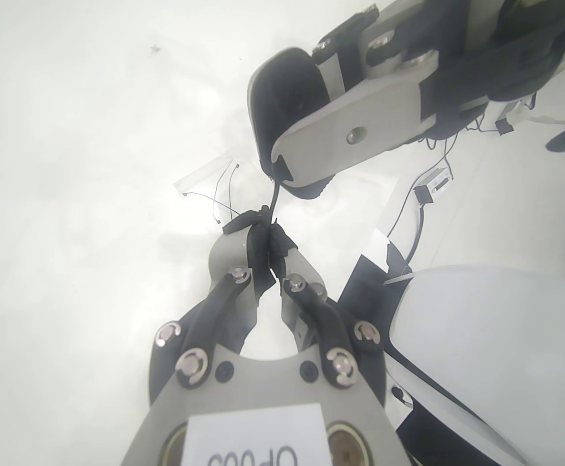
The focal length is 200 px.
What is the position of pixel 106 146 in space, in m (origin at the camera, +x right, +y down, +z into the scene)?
(-0.192, -0.099, 0.229)

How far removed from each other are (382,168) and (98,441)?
55.8 centimetres

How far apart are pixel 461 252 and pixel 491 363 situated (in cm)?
178.5

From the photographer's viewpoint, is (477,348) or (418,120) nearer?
(418,120)

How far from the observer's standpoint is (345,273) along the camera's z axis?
1.113 ft

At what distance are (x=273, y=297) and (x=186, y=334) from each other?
23.5 centimetres

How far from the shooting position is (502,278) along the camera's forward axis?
262 millimetres

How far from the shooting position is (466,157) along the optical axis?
1517 mm

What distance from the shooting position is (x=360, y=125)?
0.06m

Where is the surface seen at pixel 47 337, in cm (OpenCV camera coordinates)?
(-24.1, 11.4, 21.2)

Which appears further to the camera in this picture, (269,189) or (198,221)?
(269,189)

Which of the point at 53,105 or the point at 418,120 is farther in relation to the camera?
the point at 53,105

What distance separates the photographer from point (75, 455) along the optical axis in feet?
0.71

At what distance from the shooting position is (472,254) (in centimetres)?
157.0

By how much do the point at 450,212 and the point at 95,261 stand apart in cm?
199.6

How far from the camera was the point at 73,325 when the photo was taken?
21.9 centimetres

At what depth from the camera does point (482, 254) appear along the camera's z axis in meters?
1.61
